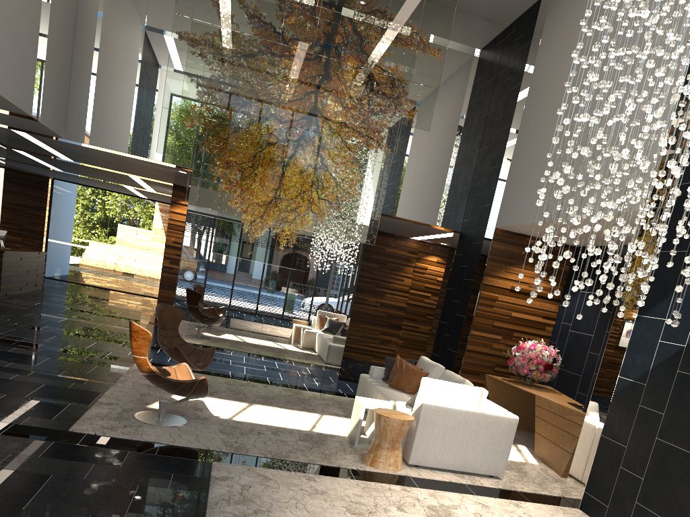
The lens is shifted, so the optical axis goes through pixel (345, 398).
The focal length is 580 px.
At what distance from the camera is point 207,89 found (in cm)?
765

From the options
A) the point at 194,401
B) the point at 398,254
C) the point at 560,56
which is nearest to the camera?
the point at 194,401

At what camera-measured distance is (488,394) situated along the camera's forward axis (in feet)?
28.0

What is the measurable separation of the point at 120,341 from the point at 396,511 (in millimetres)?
6492

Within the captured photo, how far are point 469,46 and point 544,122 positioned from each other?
102 inches

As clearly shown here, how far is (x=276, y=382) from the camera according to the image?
337 inches

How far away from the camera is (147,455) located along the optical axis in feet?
15.1

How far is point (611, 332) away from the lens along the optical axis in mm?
5436

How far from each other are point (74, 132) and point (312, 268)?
154 inches

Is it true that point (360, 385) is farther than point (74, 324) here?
No

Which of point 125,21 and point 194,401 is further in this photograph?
point 125,21

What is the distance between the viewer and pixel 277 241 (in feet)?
27.1

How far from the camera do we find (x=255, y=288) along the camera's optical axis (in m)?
9.24

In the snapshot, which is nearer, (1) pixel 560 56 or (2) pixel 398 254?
(1) pixel 560 56

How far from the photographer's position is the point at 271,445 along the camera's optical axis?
550 centimetres

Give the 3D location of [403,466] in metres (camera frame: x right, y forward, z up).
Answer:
(0.58, 5.70, -0.67)

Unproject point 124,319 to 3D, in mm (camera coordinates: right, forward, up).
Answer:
(-4491, 11825, 1600)

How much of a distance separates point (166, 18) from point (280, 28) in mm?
1820

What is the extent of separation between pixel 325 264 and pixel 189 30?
3.62 m

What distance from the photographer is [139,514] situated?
3.60 m

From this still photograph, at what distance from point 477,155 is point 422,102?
5.32 ft

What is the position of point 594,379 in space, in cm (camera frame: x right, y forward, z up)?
(328, 764, 25)

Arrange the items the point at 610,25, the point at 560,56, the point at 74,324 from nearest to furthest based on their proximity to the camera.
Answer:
the point at 610,25
the point at 560,56
the point at 74,324
